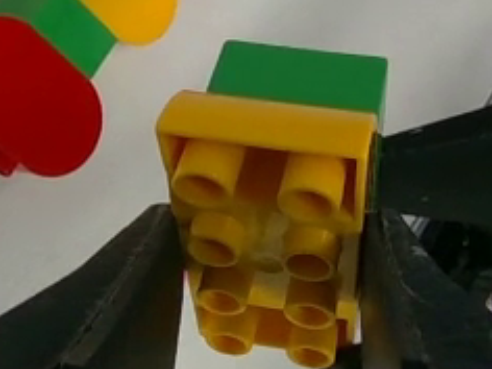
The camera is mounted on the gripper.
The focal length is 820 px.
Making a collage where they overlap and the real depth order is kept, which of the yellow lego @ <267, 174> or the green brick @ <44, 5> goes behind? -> the green brick
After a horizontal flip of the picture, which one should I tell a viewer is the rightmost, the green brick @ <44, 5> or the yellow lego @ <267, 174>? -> the green brick
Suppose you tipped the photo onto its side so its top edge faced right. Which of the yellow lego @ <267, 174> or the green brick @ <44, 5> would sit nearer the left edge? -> the yellow lego
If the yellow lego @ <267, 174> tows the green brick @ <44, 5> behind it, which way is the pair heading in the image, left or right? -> right
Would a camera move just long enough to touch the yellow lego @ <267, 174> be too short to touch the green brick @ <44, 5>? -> yes
